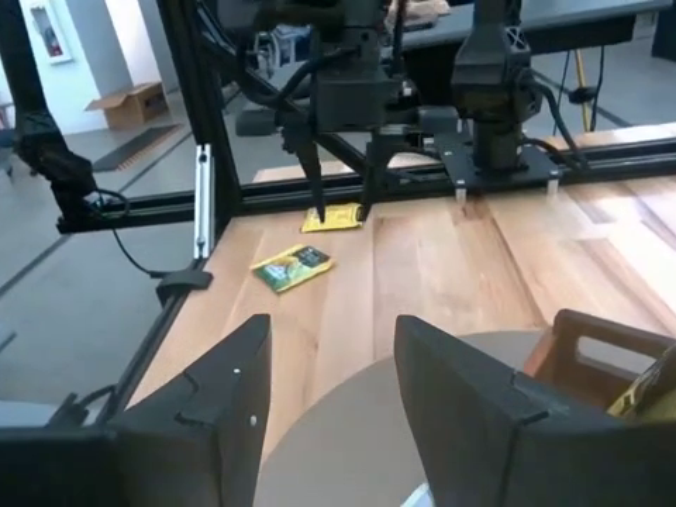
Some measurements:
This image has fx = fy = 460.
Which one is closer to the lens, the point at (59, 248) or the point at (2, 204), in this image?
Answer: the point at (59, 248)
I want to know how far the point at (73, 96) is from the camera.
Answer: approx. 483 cm
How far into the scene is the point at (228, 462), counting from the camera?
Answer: approx. 6 cm
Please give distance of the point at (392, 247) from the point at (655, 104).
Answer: approx. 373 cm
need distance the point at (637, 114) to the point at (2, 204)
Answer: approx. 479 cm
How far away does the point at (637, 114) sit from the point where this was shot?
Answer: approx. 325 cm
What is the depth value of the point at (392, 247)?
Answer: approx. 51 cm
